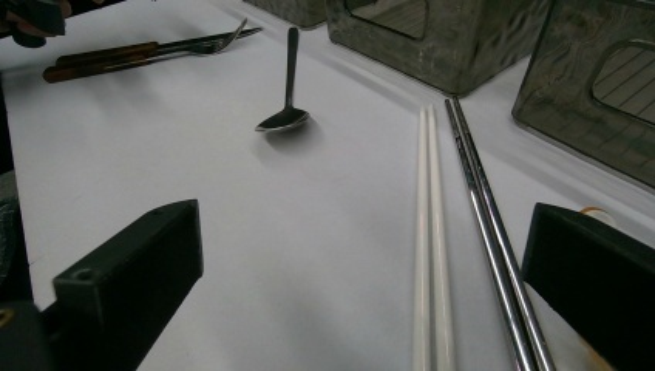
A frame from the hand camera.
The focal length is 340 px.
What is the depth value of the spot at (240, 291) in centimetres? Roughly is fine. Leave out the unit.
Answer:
16
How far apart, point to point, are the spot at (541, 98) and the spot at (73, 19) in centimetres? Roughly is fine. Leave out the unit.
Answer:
55
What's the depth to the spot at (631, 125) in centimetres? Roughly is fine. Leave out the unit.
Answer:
16
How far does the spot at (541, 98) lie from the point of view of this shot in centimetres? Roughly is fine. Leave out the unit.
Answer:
18
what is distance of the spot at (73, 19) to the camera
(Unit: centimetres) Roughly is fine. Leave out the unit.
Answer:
44
